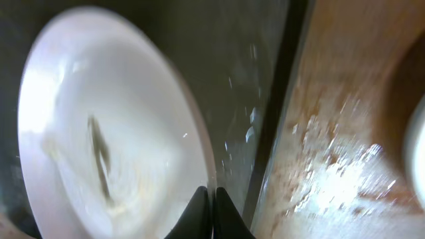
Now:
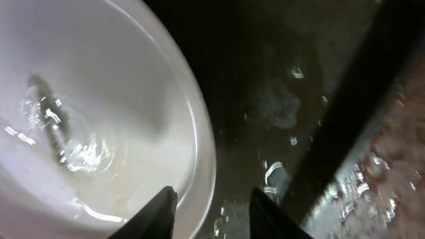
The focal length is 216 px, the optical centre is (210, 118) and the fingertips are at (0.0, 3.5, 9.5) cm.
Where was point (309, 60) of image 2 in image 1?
[258, 45]
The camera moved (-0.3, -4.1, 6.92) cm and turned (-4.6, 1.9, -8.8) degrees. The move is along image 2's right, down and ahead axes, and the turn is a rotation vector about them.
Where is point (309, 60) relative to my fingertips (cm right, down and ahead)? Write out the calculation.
In image 1: (258, 45)
Lens distortion: small
With the camera's turn undone = (258, 45) rotated by (4.6, -1.9, 8.8) degrees = (264, 34)
Disparity in x = 264 − 309 = -45 px
Pixels from centre = 264 − 210 = 54 px
Depth = (focal length × move right − pixels from centre × move ahead) / disparity = (216 × (-0.3) − 54 × 6.92) / (-45) = (-64.8 − 373.68) / (-45) = -438.48 / (-45) = 9.7 cm
Right of the camera = (x − centre x) × depth / focal length = (309 − 210) × 9.7 / 216 = 4.4 cm
Down from the camera = (y − centre y) × depth / focal length = (60 − 118) × 9.7 / 216 = -2.6 cm
Offset = (right, down, depth) − fingertips = (4.4, -2.6, 9.7) − (0.0, 3.5, 9.5) = (4.4, -6.1, 0.2) cm
Would closing now pinch that exact spot? no
